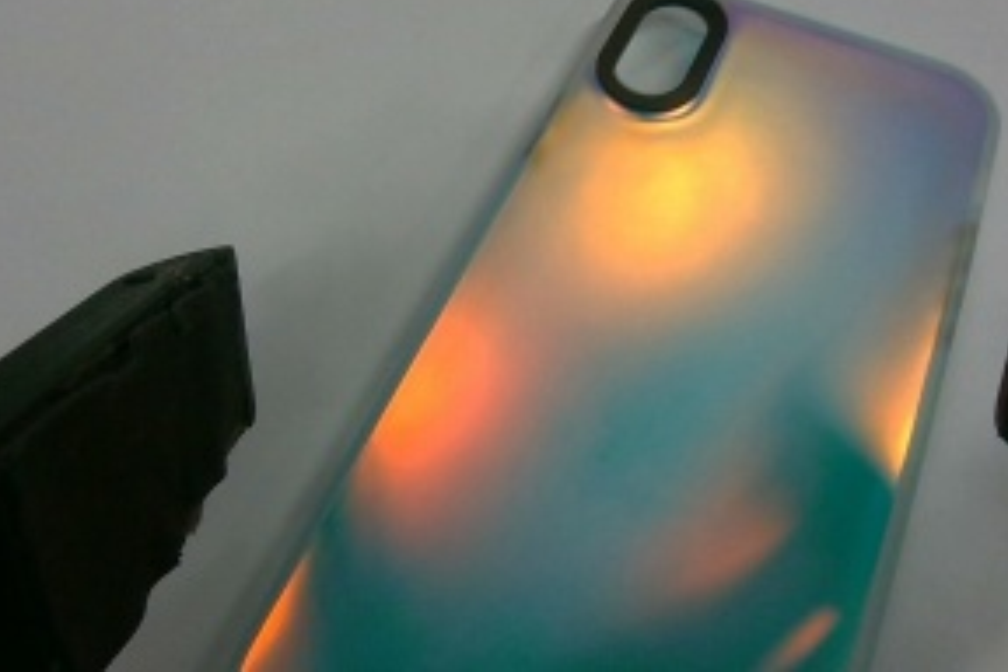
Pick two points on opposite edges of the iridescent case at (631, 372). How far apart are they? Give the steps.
True span ≈ 7.8 cm
Edges: (439, 317), (913, 453)
Span in pixels = √((913 − 439)² + (453 − 317)²) = 493 px
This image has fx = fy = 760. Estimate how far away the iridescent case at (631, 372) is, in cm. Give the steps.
Distance = focal length × true span / span in pixels = 760 × 7.8 / 493 = 12.0 cm
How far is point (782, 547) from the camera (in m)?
0.110
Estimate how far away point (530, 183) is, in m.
0.136
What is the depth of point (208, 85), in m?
0.148
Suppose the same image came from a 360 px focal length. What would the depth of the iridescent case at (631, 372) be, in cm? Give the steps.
Distance = focal length × true span / span in pixels = 360 × 7.8 / 493 = 5.7 cm
